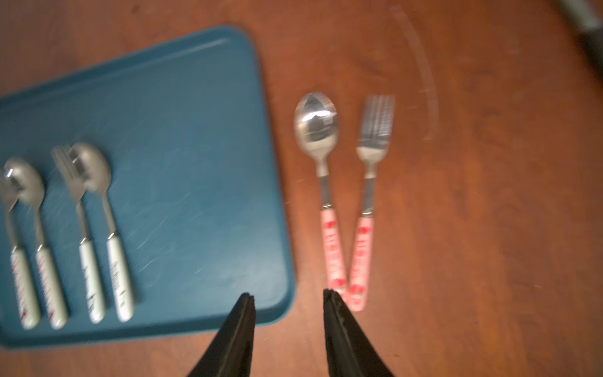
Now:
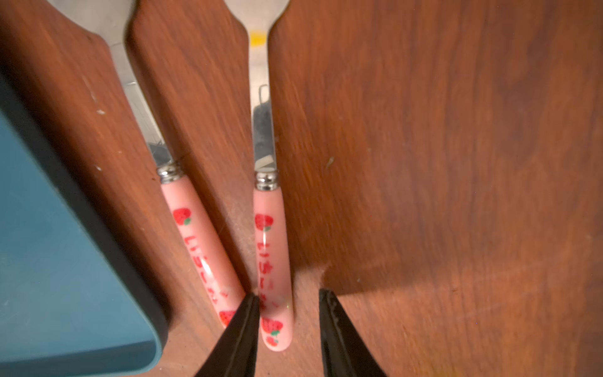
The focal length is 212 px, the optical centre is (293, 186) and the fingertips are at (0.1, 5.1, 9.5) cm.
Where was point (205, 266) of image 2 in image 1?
[334, 251]
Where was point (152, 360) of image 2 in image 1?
[285, 309]
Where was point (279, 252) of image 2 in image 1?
[370, 246]
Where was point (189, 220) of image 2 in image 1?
[334, 227]
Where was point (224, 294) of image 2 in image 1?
[341, 267]
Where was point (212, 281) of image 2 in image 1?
[336, 259]
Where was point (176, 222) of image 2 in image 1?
[326, 227]
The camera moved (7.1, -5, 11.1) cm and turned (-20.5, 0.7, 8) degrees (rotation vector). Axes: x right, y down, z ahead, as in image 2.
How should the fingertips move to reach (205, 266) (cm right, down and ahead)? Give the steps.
Same point in image 1: (334, 251)
Lens distortion: small
Without the rotation = (334, 251) rotated by (20.5, -0.7, -8) degrees = (333, 168)
Parallax in x = 333 - 205 = 128 px
Pixels from centre = 333 - 293 = 40 px
Depth = (focal length * move right - pixels from centre * move ahead) / parallax = (212 * 7.1 - 40 * 11.1) / 128 = (1505.2 - 444) / 128 = 1061.2 / 128 = 8.3 cm
Right of the camera ~ -3.5 cm
Down from the camera ~ 3.0 cm
From the fingertips = (right, down, depth) - fingertips = (-3.5, 3.0, 8.3) - (0.1, 5.1, 9.5) = (-3.6, -2.1, -1.2) cm
Between the fingers? no
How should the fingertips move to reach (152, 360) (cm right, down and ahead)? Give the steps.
Same point in image 1: (285, 309)
Lens distortion: small
Without the rotation = (285, 309) rotated by (20.5, -0.7, -8) degrees = (294, 222)
Parallax in x = 294 - 152 = 142 px
Pixels from centre = 294 - 293 = 1 px
Depth = (focal length * move right - pixels from centre * move ahead) / parallax = (212 * 7.1 - 1 * 11.1) / 142 = (1505.2 - 11.1) / 142 = 1494.1 / 142 = 10.5 cm
Right of the camera ~ -7.0 cm
Down from the camera ~ 8.1 cm
From the fingertips = (right, down, depth) - fingertips = (-7.0, 8.1, 10.5) - (0.1, 5.1, 9.5) = (-7.1, 3.0, 1.0) cm
Between the fingers? no
